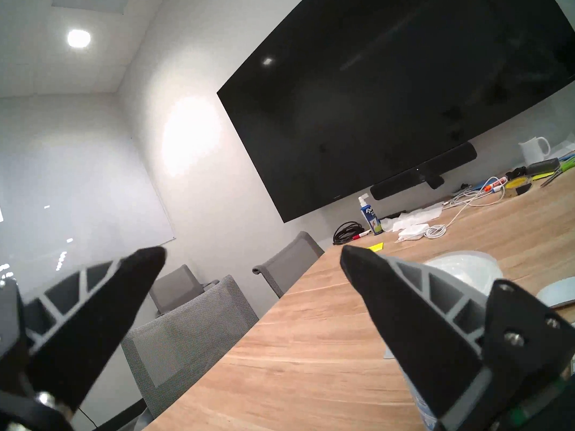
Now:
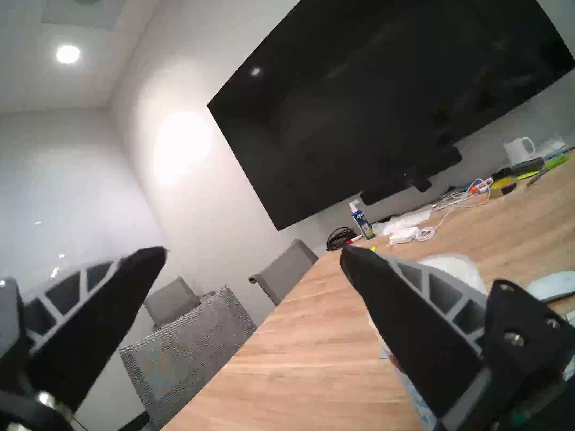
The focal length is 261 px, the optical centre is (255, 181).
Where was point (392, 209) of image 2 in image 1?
[402, 205]
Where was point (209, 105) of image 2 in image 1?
[218, 93]
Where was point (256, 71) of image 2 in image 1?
[268, 60]
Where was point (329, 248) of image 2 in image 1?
[336, 242]
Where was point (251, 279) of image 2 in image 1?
[254, 270]
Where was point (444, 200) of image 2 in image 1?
[456, 198]
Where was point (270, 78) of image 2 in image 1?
[281, 67]
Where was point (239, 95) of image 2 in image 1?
[249, 82]
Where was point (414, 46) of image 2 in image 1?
[432, 36]
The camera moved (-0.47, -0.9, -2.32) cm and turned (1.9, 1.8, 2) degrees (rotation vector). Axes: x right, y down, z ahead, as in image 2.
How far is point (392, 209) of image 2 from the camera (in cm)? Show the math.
Same point in image 1: (402, 205)
Lens distortion: small
With the camera's turn undone = (402, 205) rotated by (-1.9, -1.8, -2) degrees = (393, 208)
Parallax in x = 393 − 392 = 1 px, too small to triangulate
Estimated depth ≈ 129.4 cm
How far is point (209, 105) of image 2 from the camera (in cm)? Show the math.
Same point in image 1: (218, 93)
Lens distortion: small
With the camera's turn undone = (218, 93) rotated by (-1.9, -1.8, -2) degrees = (207, 104)
Parallax in x = 207 − 209 = -2 px, too small to triangulate
Estimated depth ≈ 170.7 cm
